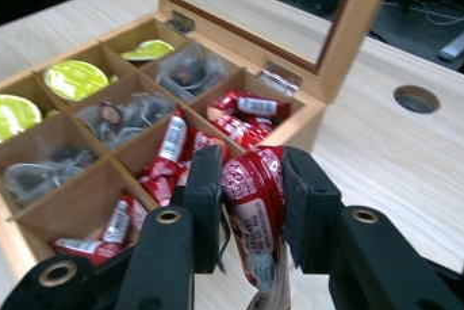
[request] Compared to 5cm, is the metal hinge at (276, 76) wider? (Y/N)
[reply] N.
